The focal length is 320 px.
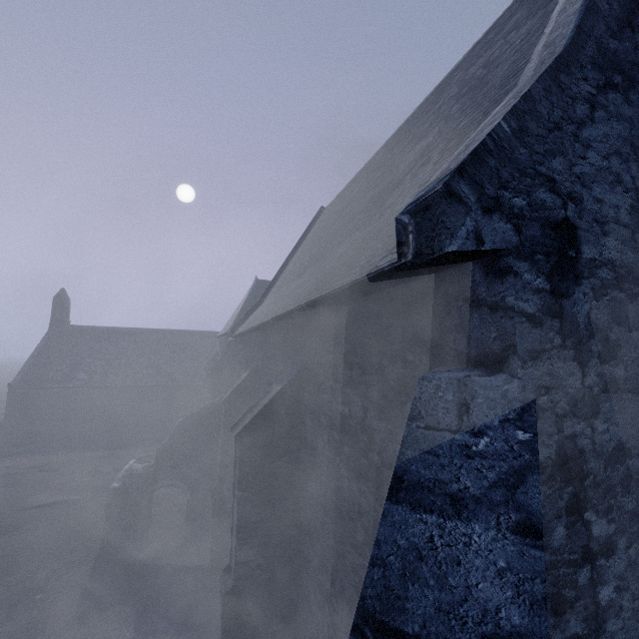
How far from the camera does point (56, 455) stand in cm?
1903

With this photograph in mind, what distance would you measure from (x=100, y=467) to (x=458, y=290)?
21171 mm

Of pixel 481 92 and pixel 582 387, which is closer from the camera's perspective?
pixel 582 387

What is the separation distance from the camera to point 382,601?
4.43 feet

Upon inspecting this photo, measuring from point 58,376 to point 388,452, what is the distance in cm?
3782

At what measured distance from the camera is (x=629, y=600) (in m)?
2.18

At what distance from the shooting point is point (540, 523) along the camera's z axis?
4.46 ft

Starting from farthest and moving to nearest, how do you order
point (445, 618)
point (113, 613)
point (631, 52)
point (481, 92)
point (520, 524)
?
point (113, 613), point (481, 92), point (631, 52), point (520, 524), point (445, 618)

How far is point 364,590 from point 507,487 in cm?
80

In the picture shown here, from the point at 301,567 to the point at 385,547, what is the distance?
5.07 meters

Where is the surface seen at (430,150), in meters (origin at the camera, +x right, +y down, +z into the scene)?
(1.76, -2.68, 5.05)

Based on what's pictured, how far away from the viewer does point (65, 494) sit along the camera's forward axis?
546 inches

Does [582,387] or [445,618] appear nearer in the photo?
[445,618]

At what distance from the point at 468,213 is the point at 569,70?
70.6 inches

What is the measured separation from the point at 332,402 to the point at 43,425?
32.9 m

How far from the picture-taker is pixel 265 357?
358 inches

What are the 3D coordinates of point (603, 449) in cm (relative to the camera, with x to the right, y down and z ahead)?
(199, 91, 224)

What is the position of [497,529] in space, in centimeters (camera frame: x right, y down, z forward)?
(78, 92, 140)

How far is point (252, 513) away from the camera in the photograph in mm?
5434

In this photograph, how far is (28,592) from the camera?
8219mm

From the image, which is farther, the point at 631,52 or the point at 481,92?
the point at 481,92

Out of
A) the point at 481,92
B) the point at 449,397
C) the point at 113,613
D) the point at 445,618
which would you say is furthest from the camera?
the point at 113,613

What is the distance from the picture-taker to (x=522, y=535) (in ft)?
4.43
